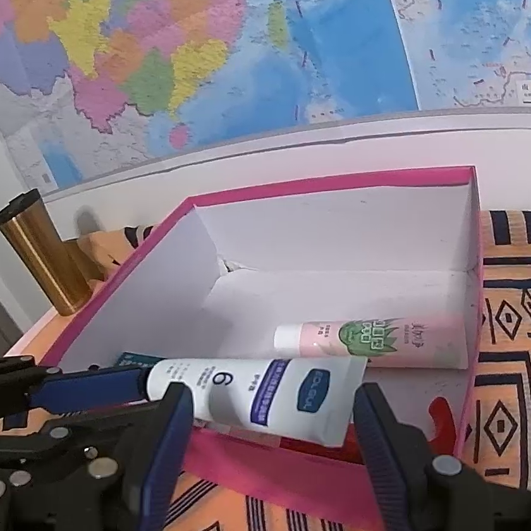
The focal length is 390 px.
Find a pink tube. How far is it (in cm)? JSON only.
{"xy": [368, 341], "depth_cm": 27.4}
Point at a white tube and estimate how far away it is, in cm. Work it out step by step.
Location: (248, 391)
Opposite edges: (255, 359), (256, 432)
Apparent span = √((256 − 255)² + (432 − 359)²) = 73 px
True span ≈ 2.7 cm
Depth = focal length × true span ÷ apparent span = 390 × 2.7 ÷ 73 = 14.4 cm
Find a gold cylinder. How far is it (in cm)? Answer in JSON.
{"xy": [46, 258], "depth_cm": 50.3}
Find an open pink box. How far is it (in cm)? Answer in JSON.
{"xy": [325, 185], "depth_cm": 32.5}
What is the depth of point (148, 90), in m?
0.397
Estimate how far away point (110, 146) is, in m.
0.493
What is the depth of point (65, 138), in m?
0.527
